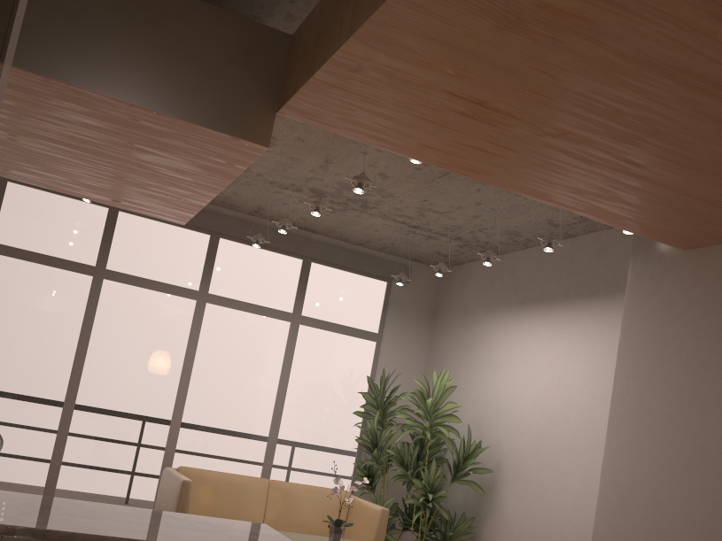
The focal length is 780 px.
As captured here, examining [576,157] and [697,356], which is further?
[697,356]

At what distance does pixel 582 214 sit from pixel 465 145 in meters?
1.03

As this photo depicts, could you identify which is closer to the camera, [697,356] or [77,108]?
[77,108]

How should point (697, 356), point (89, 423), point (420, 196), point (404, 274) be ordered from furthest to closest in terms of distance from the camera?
point (404, 274) → point (89, 423) → point (420, 196) → point (697, 356)

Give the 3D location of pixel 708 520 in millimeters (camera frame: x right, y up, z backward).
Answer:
(1819, -1308, -4015)

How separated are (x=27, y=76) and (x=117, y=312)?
14.7 ft

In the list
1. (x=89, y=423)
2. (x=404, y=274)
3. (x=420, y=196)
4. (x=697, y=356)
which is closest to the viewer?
(x=697, y=356)

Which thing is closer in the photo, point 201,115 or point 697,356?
point 201,115

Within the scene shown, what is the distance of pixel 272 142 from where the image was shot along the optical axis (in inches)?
235

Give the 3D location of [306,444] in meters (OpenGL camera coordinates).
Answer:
(-0.58, -1.84, -8.20)

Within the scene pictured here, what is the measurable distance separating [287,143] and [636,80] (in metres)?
3.46

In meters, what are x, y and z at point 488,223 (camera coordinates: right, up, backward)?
(1.13, 0.41, -6.99)

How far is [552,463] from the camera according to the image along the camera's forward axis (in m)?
6.39

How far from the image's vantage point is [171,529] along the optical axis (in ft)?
9.58

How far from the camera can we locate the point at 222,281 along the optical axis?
317 inches

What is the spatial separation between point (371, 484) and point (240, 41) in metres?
5.23

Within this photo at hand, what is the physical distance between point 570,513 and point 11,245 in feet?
18.0

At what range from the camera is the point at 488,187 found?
606 cm

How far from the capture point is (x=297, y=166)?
21.1 ft

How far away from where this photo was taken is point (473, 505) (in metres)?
7.28

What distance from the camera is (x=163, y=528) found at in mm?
2926

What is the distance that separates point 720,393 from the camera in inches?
164

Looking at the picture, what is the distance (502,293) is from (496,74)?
4.94 metres
